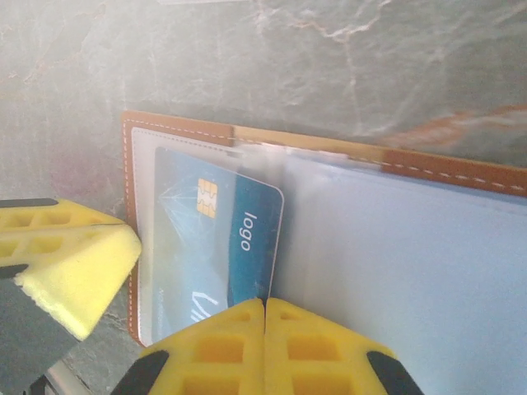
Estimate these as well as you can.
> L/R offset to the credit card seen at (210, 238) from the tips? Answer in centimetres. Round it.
2 to the left
